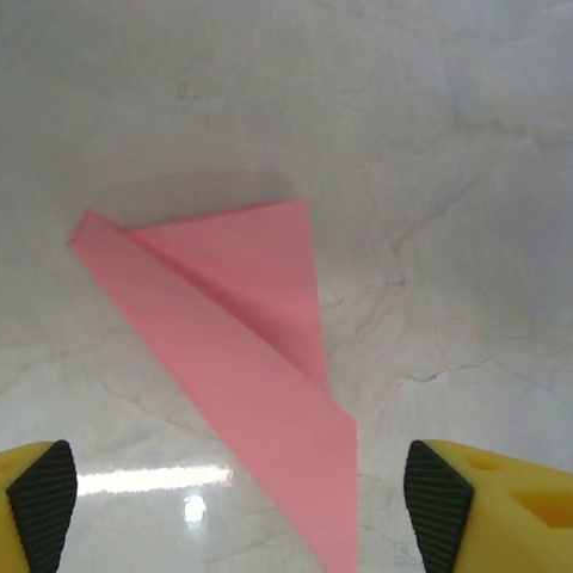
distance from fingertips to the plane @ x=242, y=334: 93 millimeters
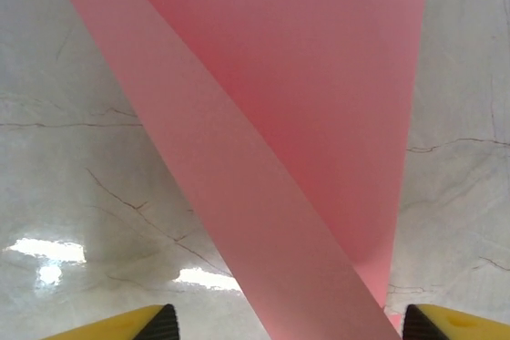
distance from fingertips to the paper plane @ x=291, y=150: 47 millimeters
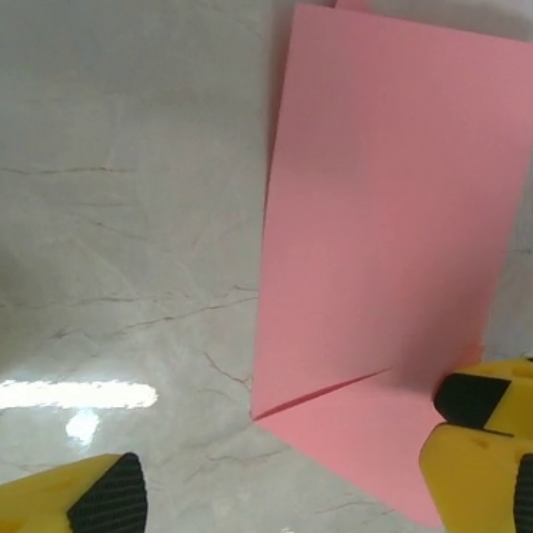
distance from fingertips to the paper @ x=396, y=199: 87 millimeters
